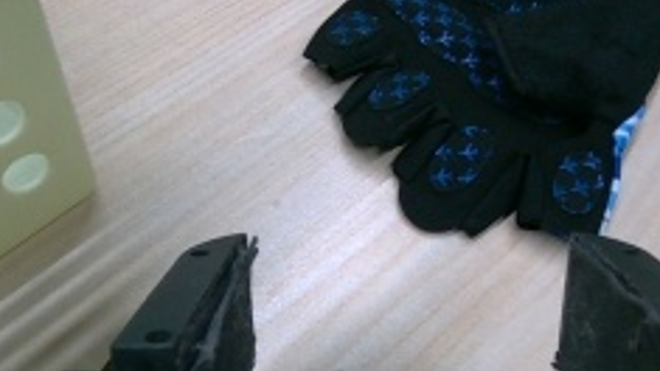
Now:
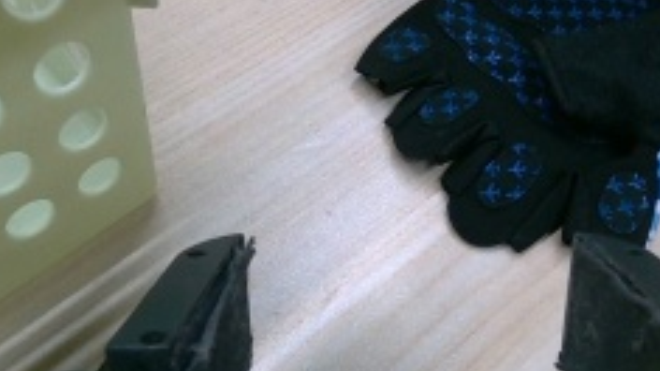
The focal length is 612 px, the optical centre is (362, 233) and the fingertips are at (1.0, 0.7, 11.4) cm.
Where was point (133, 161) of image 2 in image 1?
[64, 156]
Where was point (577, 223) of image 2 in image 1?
[530, 205]
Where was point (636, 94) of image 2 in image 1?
[591, 71]
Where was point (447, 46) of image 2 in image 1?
[398, 28]
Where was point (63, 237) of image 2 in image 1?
out of view
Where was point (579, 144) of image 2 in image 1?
[533, 125]
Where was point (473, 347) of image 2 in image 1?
[424, 335]
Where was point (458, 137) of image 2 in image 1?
[408, 121]
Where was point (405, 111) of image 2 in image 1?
[355, 96]
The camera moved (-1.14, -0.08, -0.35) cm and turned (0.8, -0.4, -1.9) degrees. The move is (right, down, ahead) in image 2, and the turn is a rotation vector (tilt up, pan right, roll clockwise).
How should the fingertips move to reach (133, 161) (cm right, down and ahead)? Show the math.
Match in image 1: (64, 156)
Lens distortion: small
With the camera's turn undone = (64, 156) rotated by (-0.8, 0.4, 1.9) degrees = (72, 155)
Parallax in x = 72 - 133 = -61 px
Pixels from centre = 72 - 362 = -290 px
Depth = (focal length * move right - pixels from centre * move ahead) / parallax = (612 * (-1.14) - (-290) * (-0.35)) / (-61) = (-697.68 - 101.5) / (-61) = -799.18 / (-61) = 13.1 cm
Right of the camera = (x - centre x) * depth / focal length = (133 - 362) * 13.1 / 612 = -4.9 cm
Down from the camera = (y - centre y) * depth / focal length = (161 - 233) * 13.1 / 612 = -1.5 cm
From the fingertips = (right, down, depth) - fingertips = (-4.9, -1.5, 13.1) - (1.0, 0.7, 11.4) = (-5.9, -2.2, 1.7) cm
Between the fingers? no
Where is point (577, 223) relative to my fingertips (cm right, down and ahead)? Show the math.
Match in image 1: (530, 205)
Lens distortion: small
With the camera's turn undone = (530, 205) rotated by (-0.8, 0.4, 1.9) degrees = (535, 219)
Parallax in x = 535 - 577 = -42 px
Pixels from centre = 535 - 362 = 173 px
Depth = (focal length * move right - pixels from centre * move ahead) / parallax = (612 * (-1.14) - 173 * (-0.35)) / (-42) = (-697.68 - (-60.55)) / (-42) = -637.13 / (-42) = 15.2 cm
Right of the camera = (x - centre x) * depth / focal length = (577 - 362) * 15.2 / 612 = 5.3 cm
Down from the camera = (y - centre y) * depth / focal length = (223 - 233) * 15.2 / 612 = -0.2 cm
From the fingertips = (right, down, depth) - fingertips = (5.3, -0.2, 15.2) - (1.0, 0.7, 11.4) = (4.3, -0.9, 3.8) cm
Between the fingers? no
